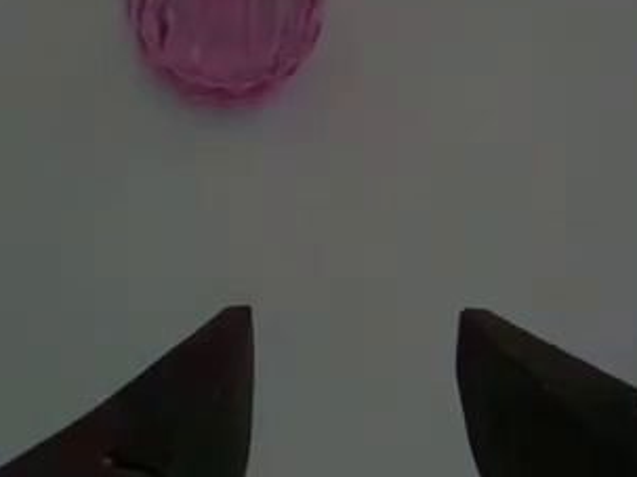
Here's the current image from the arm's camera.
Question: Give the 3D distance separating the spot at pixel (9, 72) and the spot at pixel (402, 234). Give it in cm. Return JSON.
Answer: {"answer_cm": 15.8}

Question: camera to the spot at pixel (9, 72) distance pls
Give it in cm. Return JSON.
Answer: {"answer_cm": 24.1}

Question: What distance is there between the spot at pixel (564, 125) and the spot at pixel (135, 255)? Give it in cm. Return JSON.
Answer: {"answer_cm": 17.9}

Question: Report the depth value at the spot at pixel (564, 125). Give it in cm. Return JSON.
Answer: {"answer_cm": 28.2}

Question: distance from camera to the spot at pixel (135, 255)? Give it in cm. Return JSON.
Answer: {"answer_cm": 24.7}

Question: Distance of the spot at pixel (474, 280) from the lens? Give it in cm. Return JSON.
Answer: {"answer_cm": 27.1}

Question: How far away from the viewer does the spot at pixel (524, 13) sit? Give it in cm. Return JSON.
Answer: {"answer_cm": 28.0}

